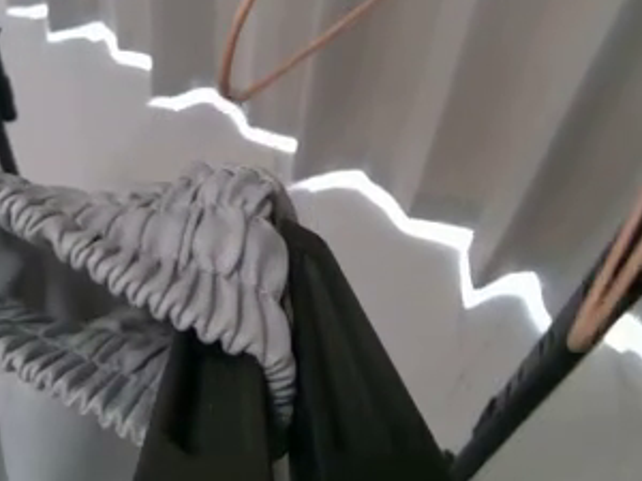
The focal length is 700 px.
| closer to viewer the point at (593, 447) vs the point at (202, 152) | The point at (593, 447). |
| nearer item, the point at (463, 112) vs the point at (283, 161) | The point at (463, 112). |
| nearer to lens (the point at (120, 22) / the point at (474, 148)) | The point at (474, 148). |
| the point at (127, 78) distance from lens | 5 ft. |
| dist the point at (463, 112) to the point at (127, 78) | 3 ft. |
